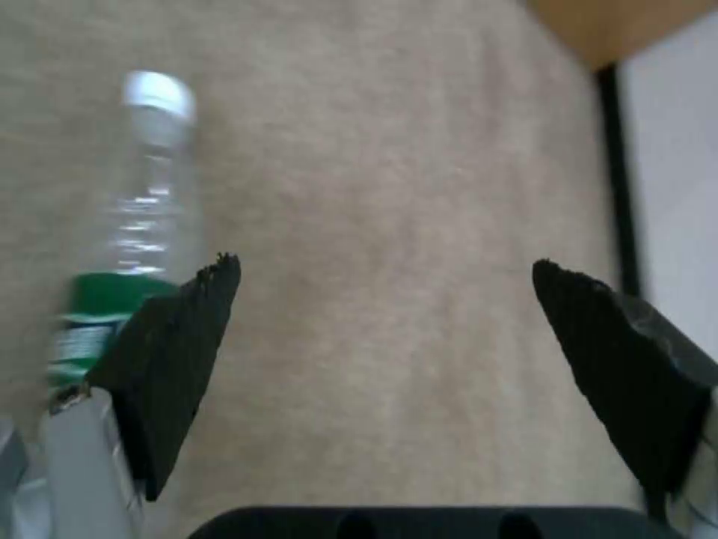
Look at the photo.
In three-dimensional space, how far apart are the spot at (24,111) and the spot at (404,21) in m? I get 0.328 meters.
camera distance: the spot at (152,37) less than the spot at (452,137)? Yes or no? yes
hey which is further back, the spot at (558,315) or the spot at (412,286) The spot at (412,286) is the farther one.
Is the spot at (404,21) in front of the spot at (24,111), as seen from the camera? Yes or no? no
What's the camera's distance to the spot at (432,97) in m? About 0.398 meters.
